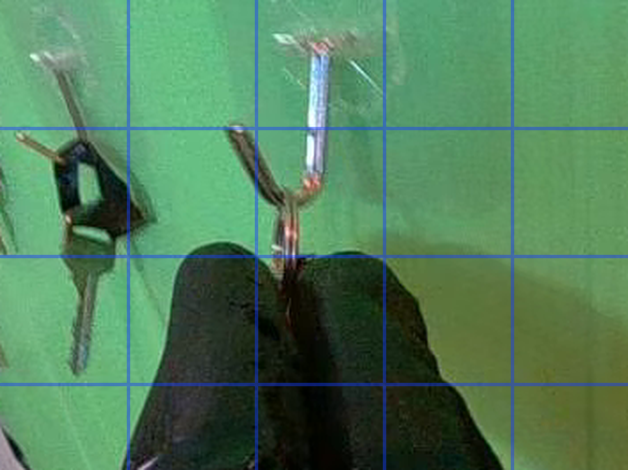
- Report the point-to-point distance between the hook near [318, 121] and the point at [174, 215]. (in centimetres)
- about 6.5 cm
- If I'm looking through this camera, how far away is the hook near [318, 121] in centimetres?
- about 10.9 cm
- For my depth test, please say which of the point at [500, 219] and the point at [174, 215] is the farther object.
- the point at [174, 215]
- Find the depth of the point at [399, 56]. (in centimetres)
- about 10.0 cm
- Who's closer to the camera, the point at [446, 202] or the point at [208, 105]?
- the point at [446, 202]
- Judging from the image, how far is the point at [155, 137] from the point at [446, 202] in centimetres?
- about 7.3 cm
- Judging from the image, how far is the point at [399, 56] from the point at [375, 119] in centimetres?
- about 1.1 cm
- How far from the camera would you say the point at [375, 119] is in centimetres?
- about 10.8 cm
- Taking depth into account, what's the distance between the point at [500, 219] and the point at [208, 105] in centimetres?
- about 6.0 cm
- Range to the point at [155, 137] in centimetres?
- about 15.3 cm
